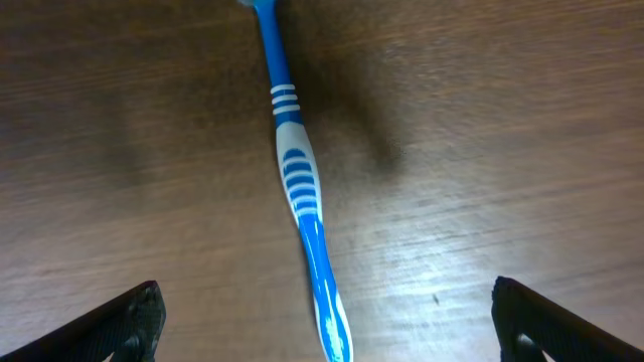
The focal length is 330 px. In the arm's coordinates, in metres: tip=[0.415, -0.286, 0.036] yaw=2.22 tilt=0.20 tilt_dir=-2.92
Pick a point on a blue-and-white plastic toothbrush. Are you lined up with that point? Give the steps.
Blue-and-white plastic toothbrush: at (300, 191)
Where the gripper would land: (311, 244)
Error right in the image: about -0.004 m
Error up in the image: about 0.022 m
Image right, in the arm's axes = (cos(yaw), sin(yaw)) = (cos(2.22), sin(2.22)) = (-0.605, 0.797)
Image up, in the arm's axes = (-sin(yaw), cos(yaw)) = (-0.797, -0.605)
Move = error right * image right + error up * image up = -0.004 * (-0.605, 0.797) + 0.022 * (-0.797, -0.605) = (-0.015, -0.016) m
Goal = tip + move = (0.415, -0.286) + (-0.015, -0.016) = (0.400, -0.302) m
Length of the move = sqrt((-0.015)^2 + (-0.016)^2) = 0.022 m
Lined up (within 0.02 m)? 0.022 >= 0.02, so no
